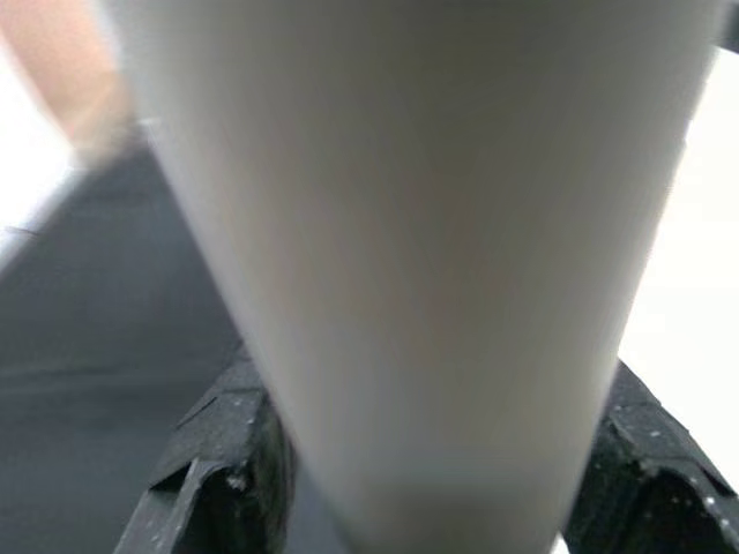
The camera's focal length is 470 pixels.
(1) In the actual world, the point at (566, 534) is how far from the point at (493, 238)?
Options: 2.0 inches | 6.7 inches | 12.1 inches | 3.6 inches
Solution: 2.0 inches
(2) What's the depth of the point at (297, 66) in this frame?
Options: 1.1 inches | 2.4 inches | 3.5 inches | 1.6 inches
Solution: 1.6 inches
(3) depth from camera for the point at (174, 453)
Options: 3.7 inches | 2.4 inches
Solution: 2.4 inches
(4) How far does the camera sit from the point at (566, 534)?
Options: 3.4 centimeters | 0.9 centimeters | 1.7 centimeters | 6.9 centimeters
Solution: 6.9 centimeters
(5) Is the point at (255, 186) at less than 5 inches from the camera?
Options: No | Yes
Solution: Yes
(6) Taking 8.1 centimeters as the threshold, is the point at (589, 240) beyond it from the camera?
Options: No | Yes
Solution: No
